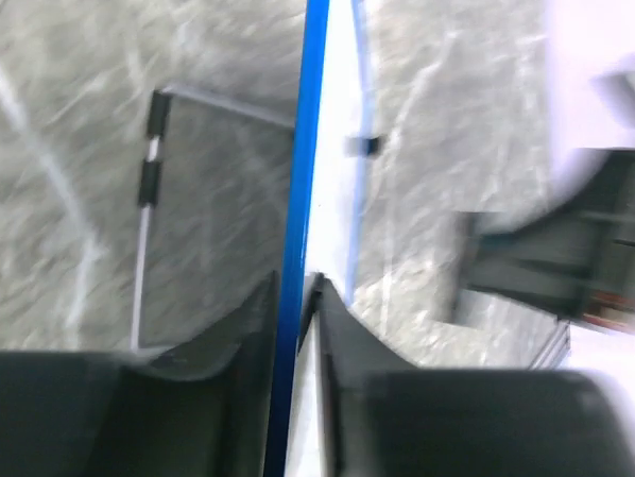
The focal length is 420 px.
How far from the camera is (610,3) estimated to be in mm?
551

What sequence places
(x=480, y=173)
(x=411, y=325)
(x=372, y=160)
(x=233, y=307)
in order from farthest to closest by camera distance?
(x=480, y=173) → (x=411, y=325) → (x=372, y=160) → (x=233, y=307)

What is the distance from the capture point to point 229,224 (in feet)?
0.884

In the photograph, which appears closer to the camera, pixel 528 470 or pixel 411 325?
pixel 528 470

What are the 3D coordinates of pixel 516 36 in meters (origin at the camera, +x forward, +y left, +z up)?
(0.520, -0.251, 0.255)

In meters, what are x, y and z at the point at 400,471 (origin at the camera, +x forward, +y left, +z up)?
(0.035, -0.007, -0.020)

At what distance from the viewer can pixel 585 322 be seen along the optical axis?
0.232 meters

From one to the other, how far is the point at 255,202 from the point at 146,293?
9.1 cm

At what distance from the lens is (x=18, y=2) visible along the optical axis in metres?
0.183

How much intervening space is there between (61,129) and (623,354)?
2.902 ft

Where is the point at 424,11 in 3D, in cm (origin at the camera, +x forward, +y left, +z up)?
(38.5, -10.0, 21.3)

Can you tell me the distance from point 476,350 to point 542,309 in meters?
0.315

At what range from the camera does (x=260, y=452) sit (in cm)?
10.3

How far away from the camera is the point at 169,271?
245mm

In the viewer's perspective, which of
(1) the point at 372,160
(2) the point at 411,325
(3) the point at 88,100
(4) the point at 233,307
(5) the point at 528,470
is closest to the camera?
(5) the point at 528,470

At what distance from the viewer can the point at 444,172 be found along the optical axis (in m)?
0.437

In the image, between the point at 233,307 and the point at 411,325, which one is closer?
the point at 233,307

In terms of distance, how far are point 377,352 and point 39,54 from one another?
0.208m

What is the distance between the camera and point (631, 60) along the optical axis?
557 millimetres

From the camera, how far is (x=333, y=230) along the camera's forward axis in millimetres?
166

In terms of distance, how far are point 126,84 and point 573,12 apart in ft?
2.076
